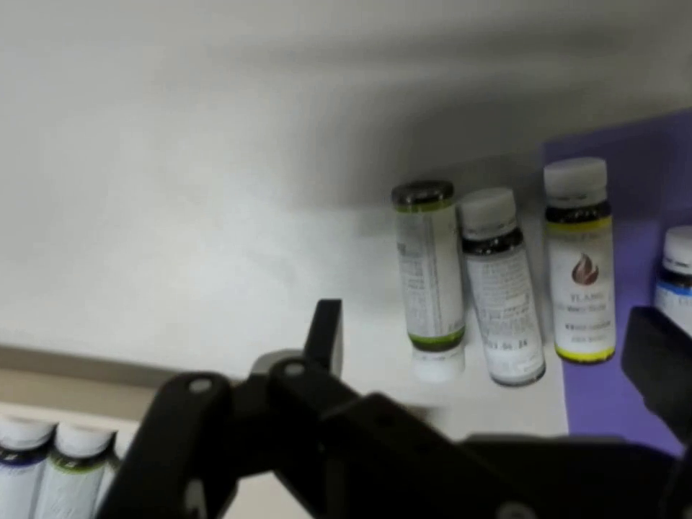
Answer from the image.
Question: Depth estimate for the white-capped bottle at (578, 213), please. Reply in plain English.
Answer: 192 mm, roughly.

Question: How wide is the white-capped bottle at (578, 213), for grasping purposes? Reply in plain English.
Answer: I'd put it at 23 mm.

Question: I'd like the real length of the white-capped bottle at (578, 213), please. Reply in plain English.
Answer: I'd guess 80 mm.

